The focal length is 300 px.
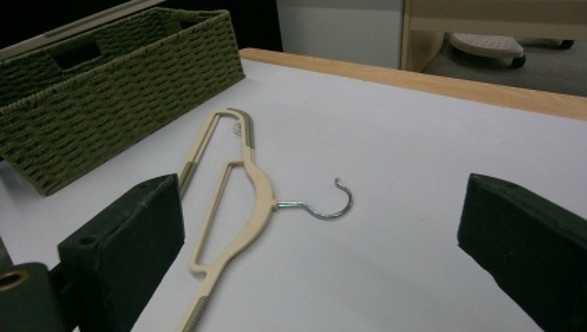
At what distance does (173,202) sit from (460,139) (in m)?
0.355

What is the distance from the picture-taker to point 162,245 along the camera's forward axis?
78 millimetres

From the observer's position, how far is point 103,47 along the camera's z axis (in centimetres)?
60.2

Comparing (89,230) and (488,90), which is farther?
(488,90)

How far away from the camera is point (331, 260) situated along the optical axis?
0.857 ft

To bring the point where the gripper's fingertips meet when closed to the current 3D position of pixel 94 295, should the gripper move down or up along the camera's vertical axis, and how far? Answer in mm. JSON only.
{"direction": "down", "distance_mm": 19}

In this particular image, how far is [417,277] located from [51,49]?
68.4 centimetres

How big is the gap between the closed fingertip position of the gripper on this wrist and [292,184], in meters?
0.228

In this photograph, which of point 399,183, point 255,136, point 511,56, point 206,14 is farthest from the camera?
point 511,56

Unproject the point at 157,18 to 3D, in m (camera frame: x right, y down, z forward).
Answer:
(-0.299, -0.324, 0.658)

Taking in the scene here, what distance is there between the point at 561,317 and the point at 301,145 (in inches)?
13.22

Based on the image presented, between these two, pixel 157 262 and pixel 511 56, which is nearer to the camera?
pixel 157 262

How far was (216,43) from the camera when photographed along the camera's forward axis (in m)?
0.513

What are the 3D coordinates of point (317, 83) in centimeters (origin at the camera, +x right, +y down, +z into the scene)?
(4.3, -14.1, 51.6)

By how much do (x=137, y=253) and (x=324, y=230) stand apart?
0.232 meters

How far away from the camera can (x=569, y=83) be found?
4.654 ft

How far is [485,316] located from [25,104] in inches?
19.72

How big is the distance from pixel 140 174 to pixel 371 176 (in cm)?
29.9

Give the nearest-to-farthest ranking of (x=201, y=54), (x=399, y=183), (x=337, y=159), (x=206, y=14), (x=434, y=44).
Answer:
1. (x=399, y=183)
2. (x=337, y=159)
3. (x=201, y=54)
4. (x=206, y=14)
5. (x=434, y=44)

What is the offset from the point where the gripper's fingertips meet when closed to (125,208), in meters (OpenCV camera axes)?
(-0.048, 0.003, -0.043)

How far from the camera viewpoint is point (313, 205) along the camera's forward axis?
31.2 cm

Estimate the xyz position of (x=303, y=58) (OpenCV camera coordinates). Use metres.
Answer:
(0.024, -0.229, 0.643)

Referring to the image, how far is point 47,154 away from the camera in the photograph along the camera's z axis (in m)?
0.380

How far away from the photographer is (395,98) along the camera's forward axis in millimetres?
440

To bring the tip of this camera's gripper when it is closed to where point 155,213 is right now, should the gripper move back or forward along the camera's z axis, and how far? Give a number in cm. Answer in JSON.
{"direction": "back", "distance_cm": 3.6}

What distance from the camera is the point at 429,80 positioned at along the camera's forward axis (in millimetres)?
500

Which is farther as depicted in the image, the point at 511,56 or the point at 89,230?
the point at 511,56
